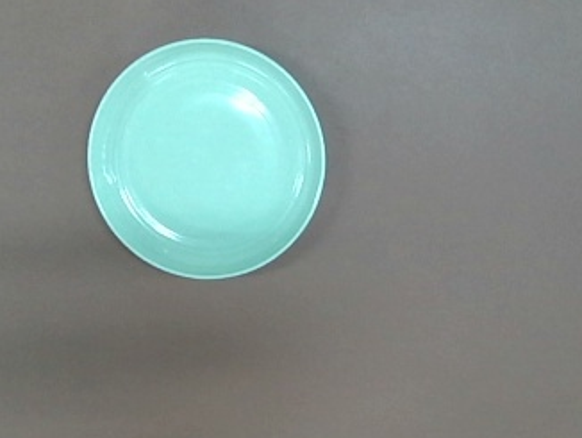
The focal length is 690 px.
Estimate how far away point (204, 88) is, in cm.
58.2
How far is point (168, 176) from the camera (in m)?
0.598
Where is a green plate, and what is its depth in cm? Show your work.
Location: (206, 136)
Endpoints: (206, 40), (206, 277)
Size in pixels = 277 - 40 = 237 px
Actual size: about 19.7 cm
Depth = focal length * actual size / size in pixels = 690 * 19.7 / 237 = 57.4 cm
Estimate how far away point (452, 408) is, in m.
0.635
